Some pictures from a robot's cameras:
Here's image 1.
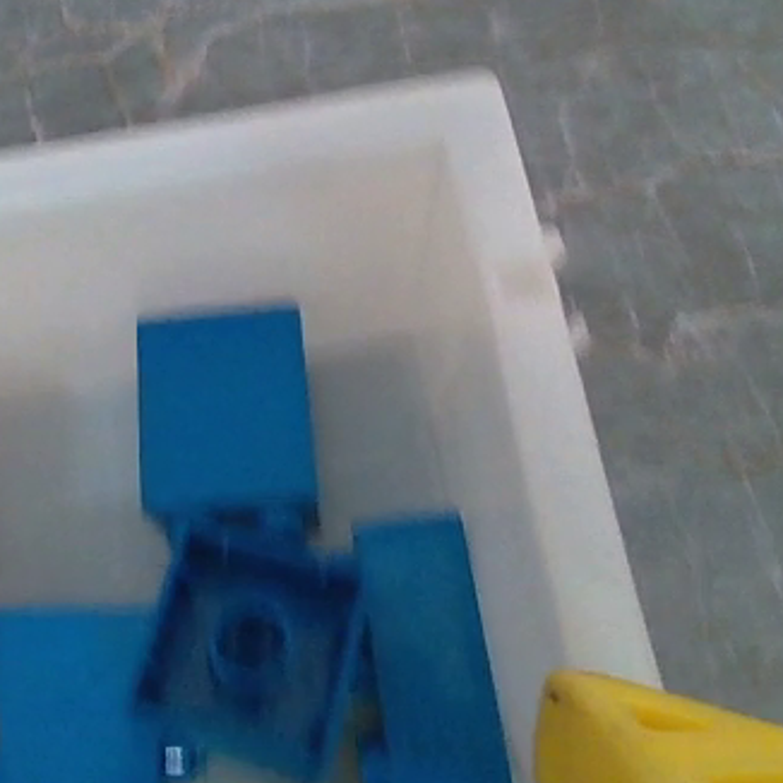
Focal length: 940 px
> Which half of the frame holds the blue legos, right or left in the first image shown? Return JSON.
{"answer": "left"}
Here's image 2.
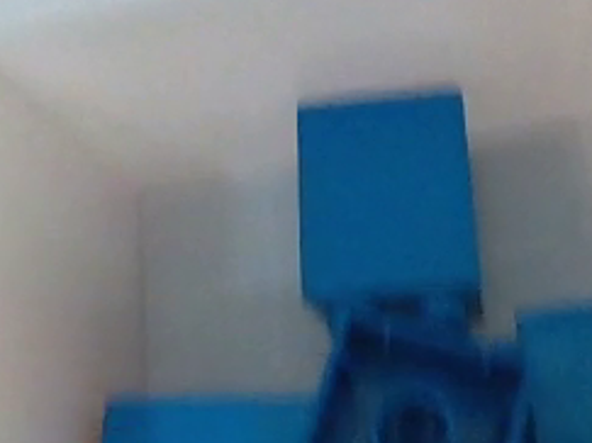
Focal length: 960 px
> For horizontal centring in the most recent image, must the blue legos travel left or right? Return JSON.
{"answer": "left"}
